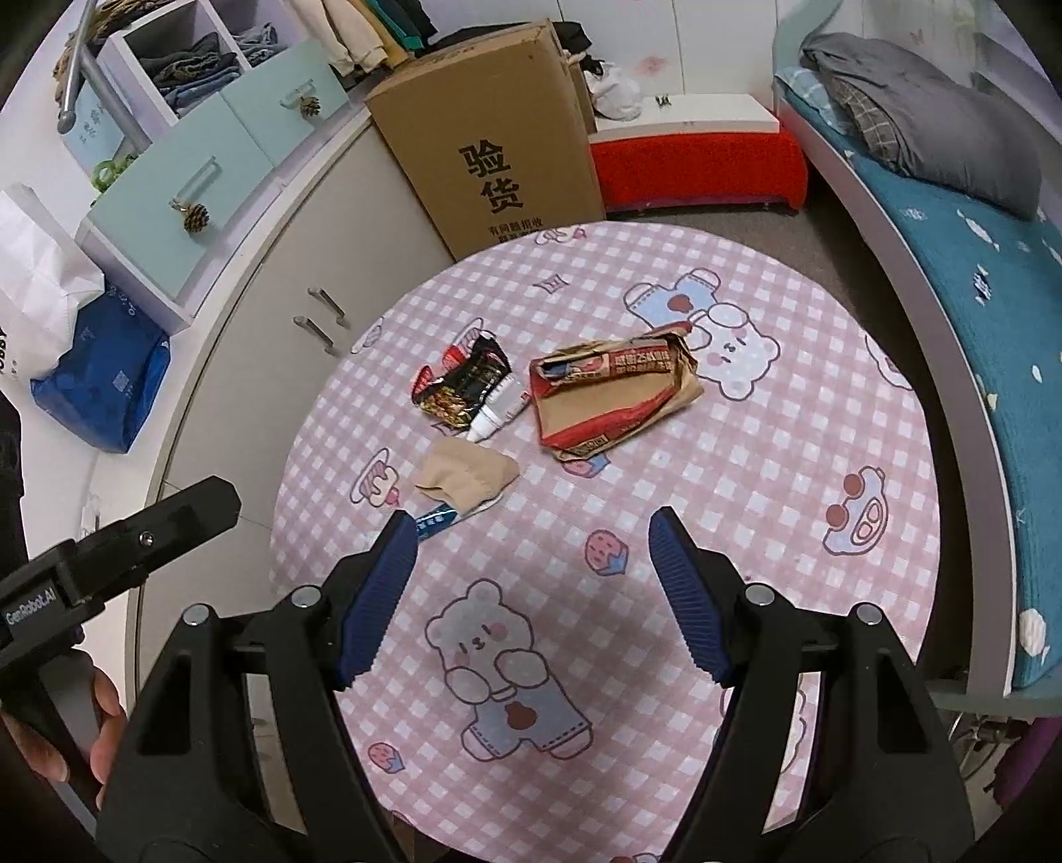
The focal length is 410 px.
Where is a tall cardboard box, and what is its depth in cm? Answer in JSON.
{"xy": [492, 133], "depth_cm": 79.7}
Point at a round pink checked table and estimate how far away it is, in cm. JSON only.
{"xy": [797, 372], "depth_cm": 26.0}
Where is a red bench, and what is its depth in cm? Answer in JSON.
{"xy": [697, 160], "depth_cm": 110.3}
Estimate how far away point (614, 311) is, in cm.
33.4
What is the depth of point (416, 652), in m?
0.246
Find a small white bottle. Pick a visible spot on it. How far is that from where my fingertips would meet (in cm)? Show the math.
Where the fingertips would meet: at (538, 522), depth ≈ 12.9 cm
Small white bottle: at (498, 407), depth ≈ 29.8 cm
Forward = object depth − fingertip depth = 29.8 − 12.9 = 16.9 cm
Right of the fingertips ≈ -2.8 cm
Down from the fingertips ≈ -3.8 cm
Distance = √(forward² + right² + down²) = √(16.9² + (-2.8)² + (-3.8)²) = 17.5 cm
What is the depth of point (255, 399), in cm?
54.1
